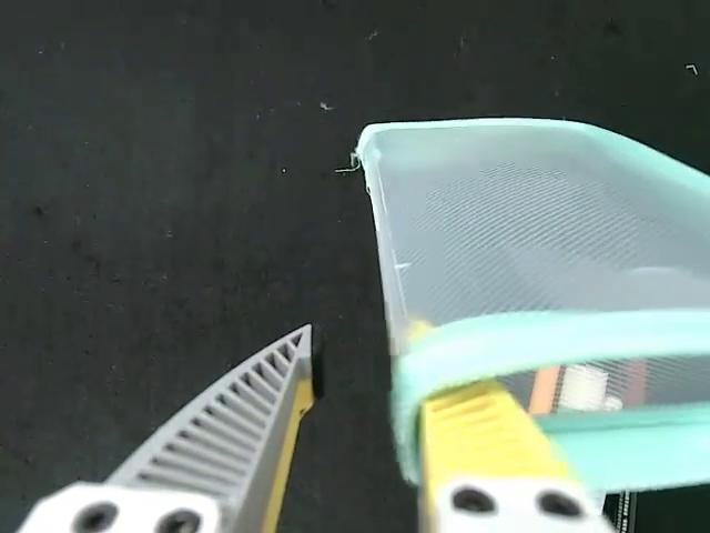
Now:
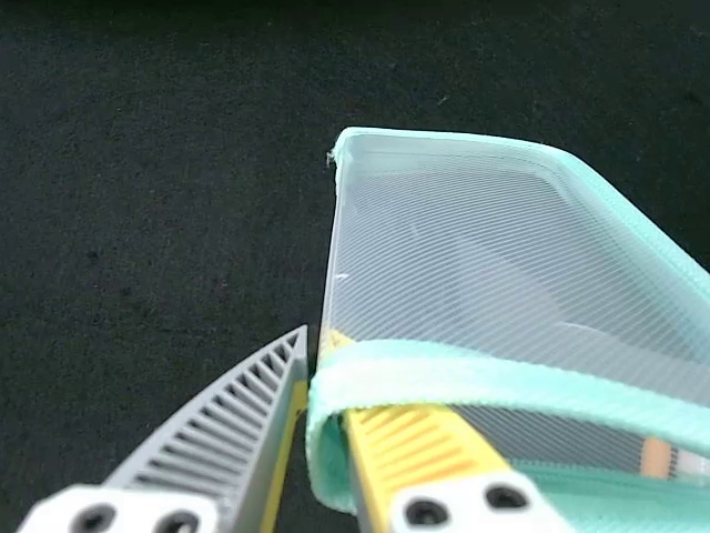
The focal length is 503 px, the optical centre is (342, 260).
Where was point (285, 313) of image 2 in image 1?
[231, 257]
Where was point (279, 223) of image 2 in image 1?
[218, 171]
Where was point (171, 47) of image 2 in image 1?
out of view
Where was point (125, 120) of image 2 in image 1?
[50, 66]
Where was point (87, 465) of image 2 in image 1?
[62, 405]
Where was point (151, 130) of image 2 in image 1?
[78, 76]
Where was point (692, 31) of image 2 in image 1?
out of view
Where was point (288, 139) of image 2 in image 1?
[221, 81]
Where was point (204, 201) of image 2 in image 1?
[142, 151]
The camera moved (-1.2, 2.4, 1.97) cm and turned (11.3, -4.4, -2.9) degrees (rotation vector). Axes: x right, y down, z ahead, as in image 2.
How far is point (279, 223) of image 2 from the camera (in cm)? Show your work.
Same point in image 1: (218, 171)
Lens distortion: small
With the camera's turn undone = (218, 171) rotated by (-11.3, 4.4, 2.9) degrees = (262, 267)
Disparity in y = 267 − 223 = 44 px
Pixels from centre = 267 − 260 = 7 px
Depth = (focal length × move down − pixels from centre × move ahead) ÷ disparity = (503 × 2.4 − 7 × 1.97) ÷ 44 = (1207.2 − 13.79) ÷ 44 = 1193.41 ÷ 44 = 27.1 cm
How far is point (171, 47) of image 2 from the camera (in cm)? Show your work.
Same point in image 1: out of view, so can't triangulate
Depth ≈ 32.4 cm
